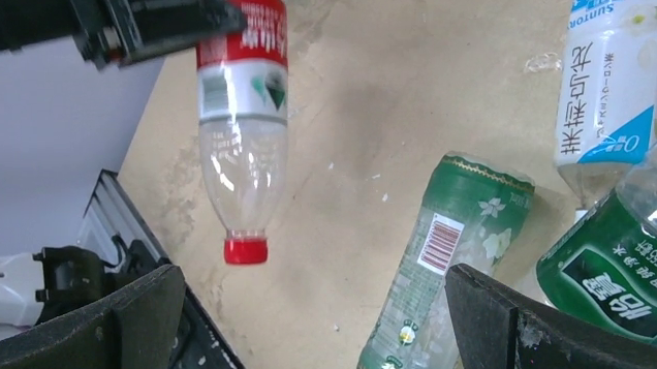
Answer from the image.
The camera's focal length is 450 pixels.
1. Between the claim that the green floral bottle @ 478,195 is further left than the red-labelled bottle @ 241,58 and the claim that the red-labelled bottle @ 241,58 is further left than the green floral bottle @ 478,195, which is mistaken, the first claim or the second claim?
The first claim.
2. Which gripper side, right or left, should face the green floral bottle @ 478,195 for a sideways push, as the camera sees it?
Right.
3. Should a stitched panorama frame go on the right or left edge to reveal more space on the red-labelled bottle @ 241,58's side of the gripper?
Left.
